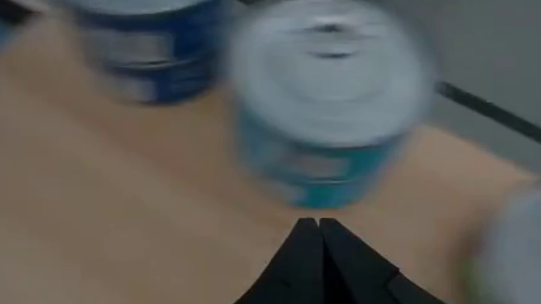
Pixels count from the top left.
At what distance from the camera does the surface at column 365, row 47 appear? ~0.173 m
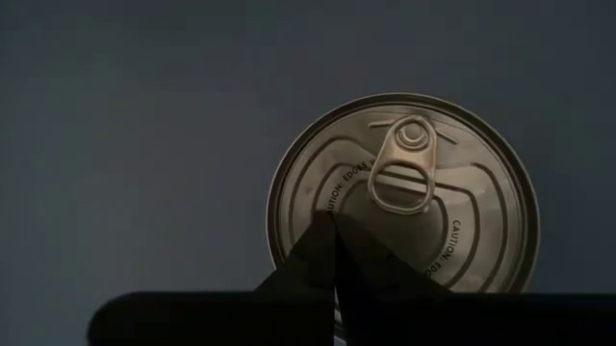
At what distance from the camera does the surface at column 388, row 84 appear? ~0.129 m
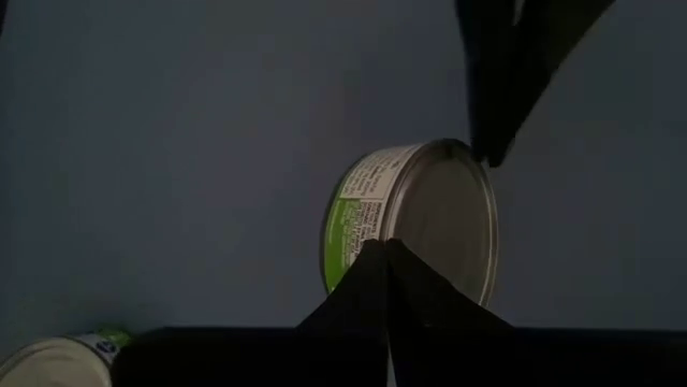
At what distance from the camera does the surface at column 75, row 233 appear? ~0.225 m
